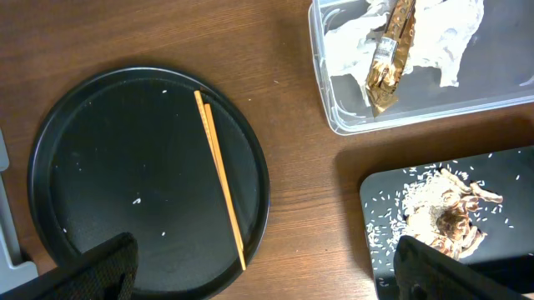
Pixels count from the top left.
Where is the chopstick at [204, 109] left-right relative to the gripper fingers, and how far?
Answer: left by 0.088 m
what's the forward distance to the chopstick at [204, 109] from the fingertips along the approach axis
Answer: 0.304 m
